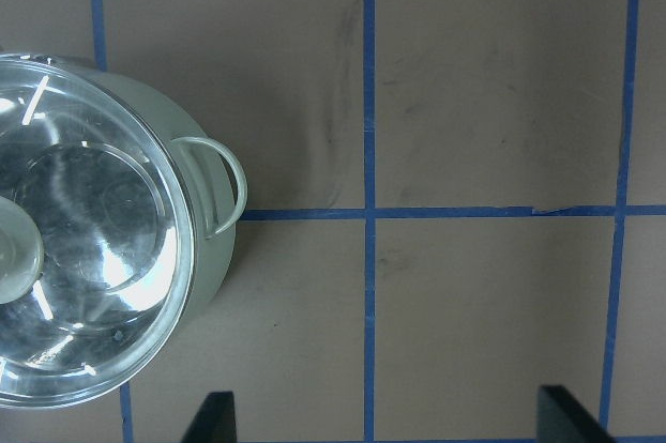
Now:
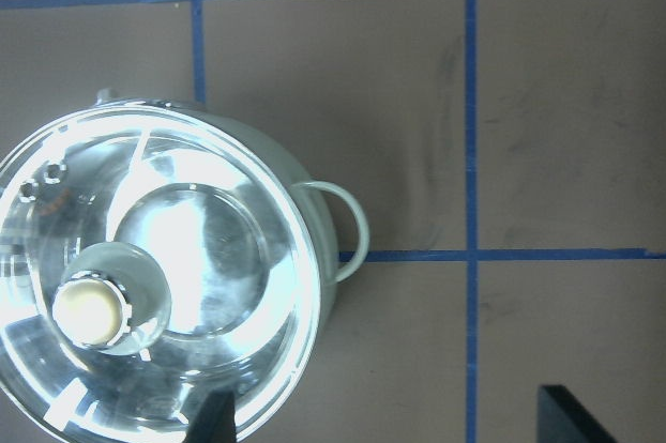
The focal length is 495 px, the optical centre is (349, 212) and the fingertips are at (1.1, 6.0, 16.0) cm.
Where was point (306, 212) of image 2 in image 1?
[184, 167]
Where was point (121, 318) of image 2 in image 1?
out of view
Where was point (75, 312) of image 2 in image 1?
out of view
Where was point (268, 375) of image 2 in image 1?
[151, 325]
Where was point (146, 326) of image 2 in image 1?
[16, 276]
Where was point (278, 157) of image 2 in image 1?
[165, 114]
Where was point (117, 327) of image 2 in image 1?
out of view
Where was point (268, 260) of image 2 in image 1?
[163, 218]
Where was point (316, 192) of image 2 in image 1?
[202, 149]
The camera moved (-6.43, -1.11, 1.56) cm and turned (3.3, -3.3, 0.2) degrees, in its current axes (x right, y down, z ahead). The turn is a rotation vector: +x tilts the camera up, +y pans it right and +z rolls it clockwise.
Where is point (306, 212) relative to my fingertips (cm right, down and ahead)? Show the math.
In image 1: (184, 167)
Lens distortion: small
Without the rotation = (184, 167) rotated by (-3.3, 3.3, -0.2) degrees = (216, 197)
Shift in x = 216 - 306 = -90 px
Pixels from centre = 216 - 349 = -133 px
Depth = (focal length · move right - pixels from centre · move ahead) / shift = (495 · (-6.43) - (-133) · 1.56) / (-90) = (-3182.85 - (-207.48)) / (-90) = -2975.37 / (-90) = 33.1 cm
Right of the camera = (x - centre x) · depth / focal length = (306 - 349) · 33.1 / 495 = -2.9 cm
Down from the camera = (y - centre y) · depth / focal length = (212 - 212) · 33.1 / 495 = 0.0 cm
Offset = (right, down, depth) - fingertips = (-2.9, 0.0, 33.1) - (1.1, 6.0, 16.0) = (-4.0, -6.0, 17.1) cm
Between the fingers? no
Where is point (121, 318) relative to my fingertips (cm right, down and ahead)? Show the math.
In image 1: out of view, so can't triangulate
Depth ≈ 27.0 cm
Right of the camera = (x - centre x) · depth / focal length = (121 - 349) · 27.0 / 495 = -12.4 cm
Down from the camera = (y - centre y) · depth / focal length = (318 - 212) · 27.0 / 495 = 5.8 cm
Offset = (right, down, depth) - fingertips = (-12.4, 5.8, 27.0) - (1.1, 6.0, 16.0) = (-13.5, -0.2, 11.0) cm
Between the fingers? no
